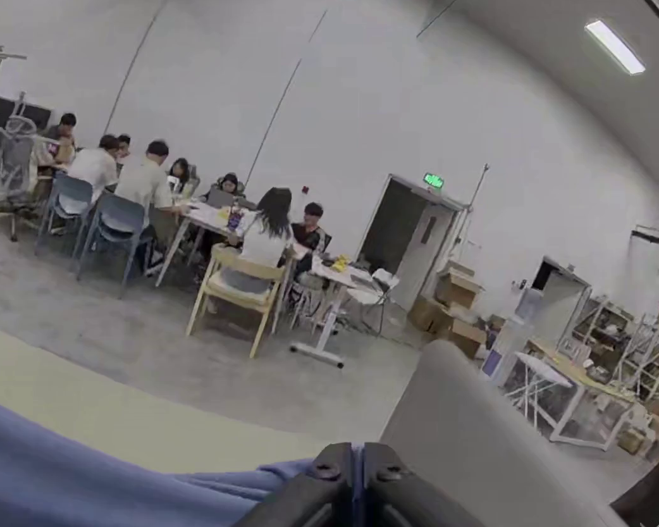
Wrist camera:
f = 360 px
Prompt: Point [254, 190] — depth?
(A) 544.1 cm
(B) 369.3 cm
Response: (A) 544.1 cm

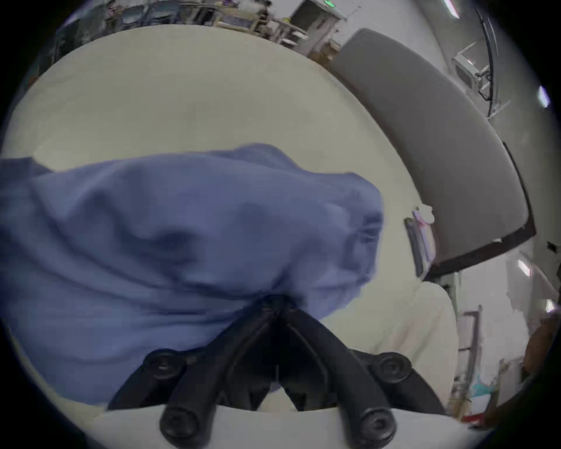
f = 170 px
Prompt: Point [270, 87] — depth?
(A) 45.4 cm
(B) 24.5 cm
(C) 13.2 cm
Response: (B) 24.5 cm

